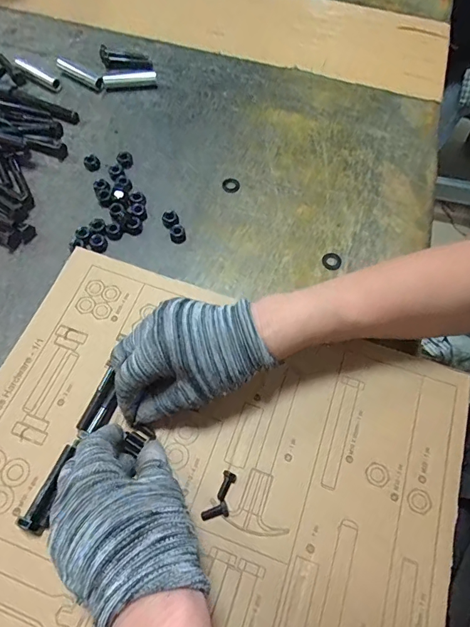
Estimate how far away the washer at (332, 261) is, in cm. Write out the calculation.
Endpoints: (321, 261), (341, 261)
Physical size ~ 2.0 cm
Apparent size = 341 - 321 = 20 px
Focal length ~ 420 px
Depth = focal length * physical size / apparent size = 420 * 2.0 / 20 = 42.0 cm
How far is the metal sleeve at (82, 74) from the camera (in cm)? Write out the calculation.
Endpoints: (56, 62), (102, 86)
Physical size ~ 6.6 cm
Apparent size = sqrt((102 - 56)**2 + (86 - 62)**2) = 52 px
Depth = focal length * physical size / apparent size = 420 * 6.6 / 52 = 53.3 cm
